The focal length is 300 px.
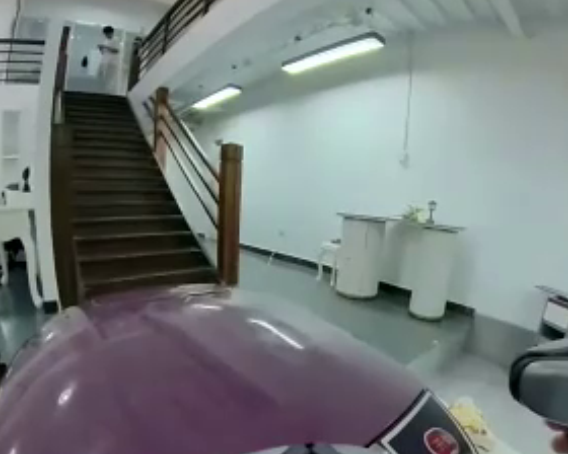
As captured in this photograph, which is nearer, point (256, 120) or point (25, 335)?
point (25, 335)

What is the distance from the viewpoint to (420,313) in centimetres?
222.0

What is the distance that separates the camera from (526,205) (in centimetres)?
202.2

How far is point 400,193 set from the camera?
9.390ft

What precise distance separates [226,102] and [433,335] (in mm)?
4750

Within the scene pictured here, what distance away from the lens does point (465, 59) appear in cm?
236.1

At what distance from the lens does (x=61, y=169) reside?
193.2 centimetres

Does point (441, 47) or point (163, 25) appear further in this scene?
point (163, 25)

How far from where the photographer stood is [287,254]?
13.426 feet

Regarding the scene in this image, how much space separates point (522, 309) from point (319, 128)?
283.1 cm

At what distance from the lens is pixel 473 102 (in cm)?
233.3

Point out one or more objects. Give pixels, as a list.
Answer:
- purple lid [145,392]

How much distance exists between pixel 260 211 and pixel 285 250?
2.401 ft

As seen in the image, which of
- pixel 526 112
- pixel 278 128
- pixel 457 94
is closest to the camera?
pixel 526 112

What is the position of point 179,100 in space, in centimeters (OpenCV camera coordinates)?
(-176.8, -220.7, 516.3)

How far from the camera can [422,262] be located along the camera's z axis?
7.349ft

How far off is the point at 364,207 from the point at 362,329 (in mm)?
1541

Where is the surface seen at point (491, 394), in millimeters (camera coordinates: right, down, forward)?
(1434, 1087, 1617)
